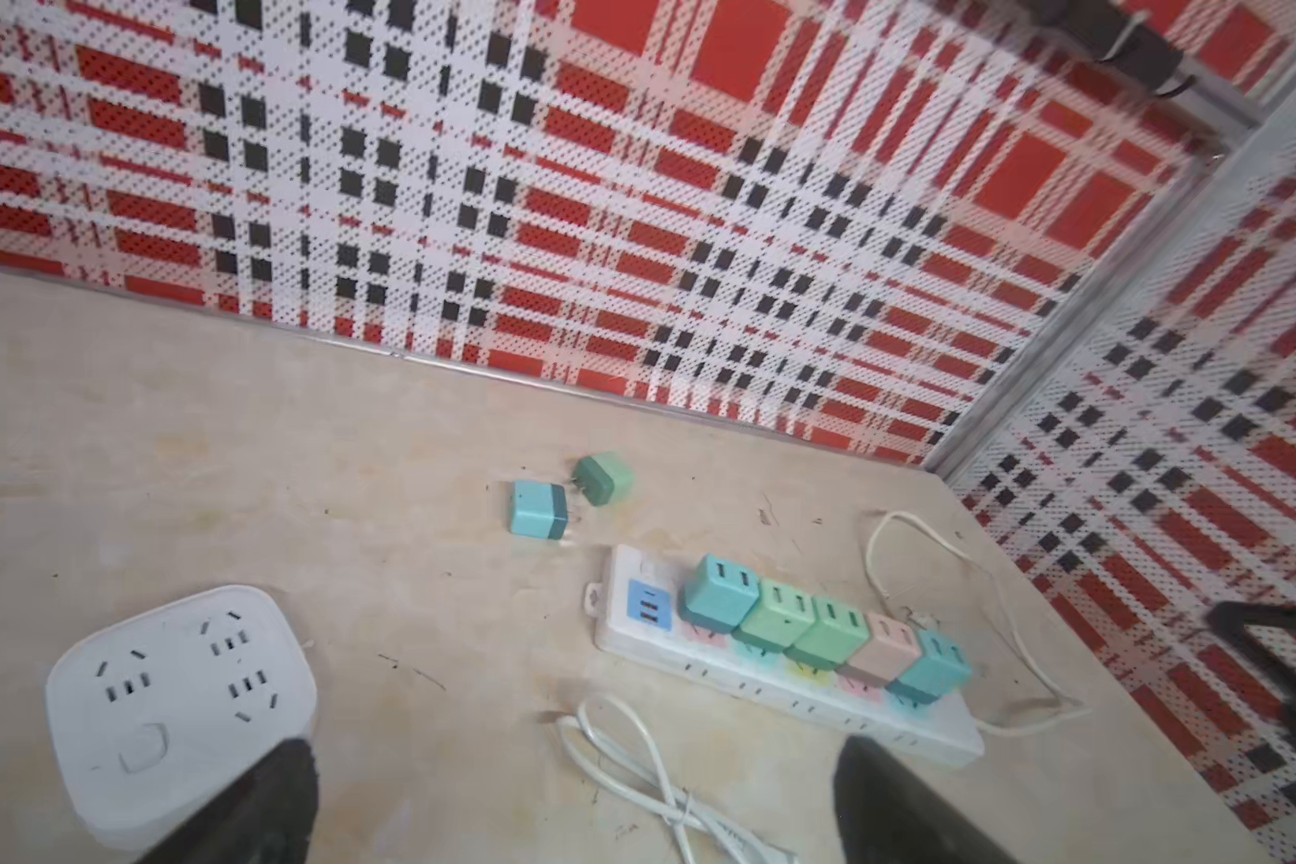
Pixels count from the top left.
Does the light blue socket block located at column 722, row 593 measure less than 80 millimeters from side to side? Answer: yes
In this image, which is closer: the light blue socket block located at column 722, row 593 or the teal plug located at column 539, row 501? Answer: the light blue socket block
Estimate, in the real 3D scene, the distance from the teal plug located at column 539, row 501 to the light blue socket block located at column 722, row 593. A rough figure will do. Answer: about 158 millimeters
